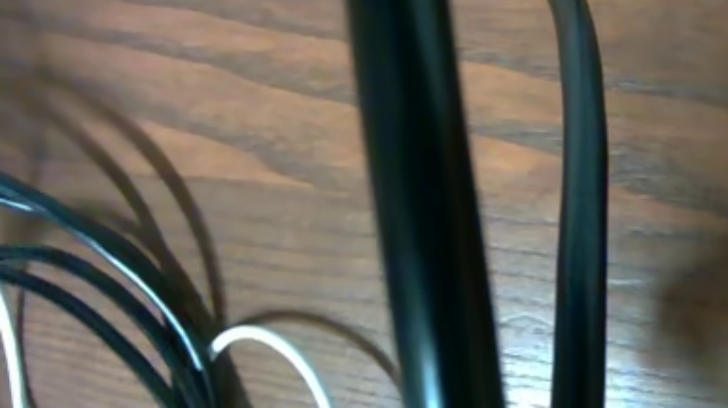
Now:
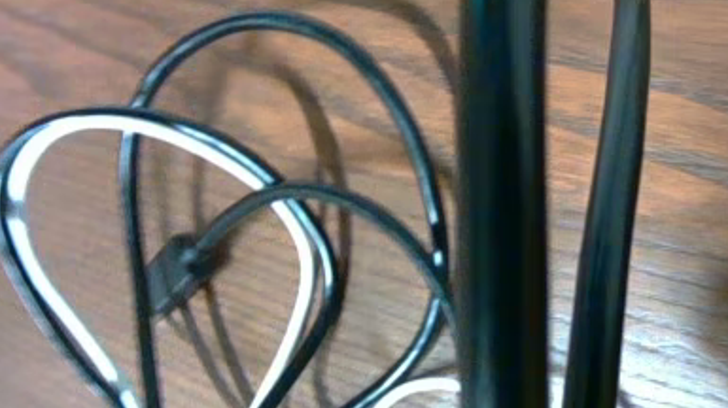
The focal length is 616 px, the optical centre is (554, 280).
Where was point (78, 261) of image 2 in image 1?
out of view
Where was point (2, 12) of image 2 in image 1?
out of view
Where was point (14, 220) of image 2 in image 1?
out of view
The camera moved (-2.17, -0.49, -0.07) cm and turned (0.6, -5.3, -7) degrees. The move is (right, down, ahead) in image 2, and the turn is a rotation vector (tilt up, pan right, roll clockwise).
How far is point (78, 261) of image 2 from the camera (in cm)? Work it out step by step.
Same point in image 1: out of view, so can't triangulate
Estimated depth ≈ 21.0 cm
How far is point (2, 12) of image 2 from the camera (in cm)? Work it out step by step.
Same point in image 1: out of view, so can't triangulate
Estimated depth ≈ 22.0 cm
